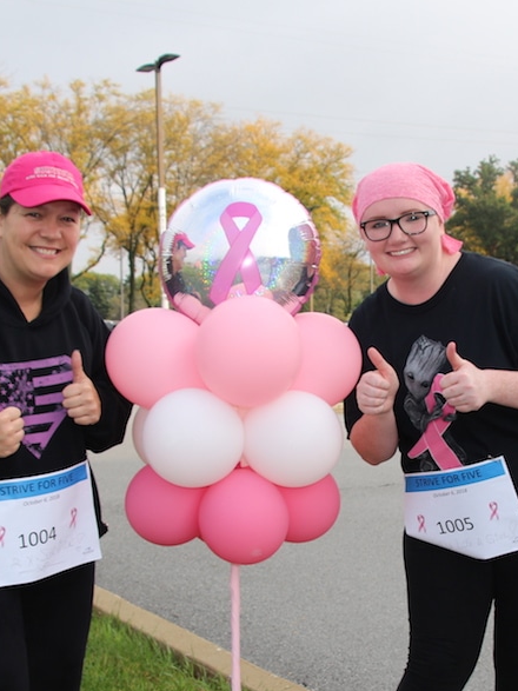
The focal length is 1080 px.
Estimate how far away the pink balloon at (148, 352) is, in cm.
258.4
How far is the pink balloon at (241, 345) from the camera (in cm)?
248.0
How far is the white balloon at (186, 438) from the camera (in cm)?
252.7
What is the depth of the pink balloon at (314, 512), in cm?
279.5
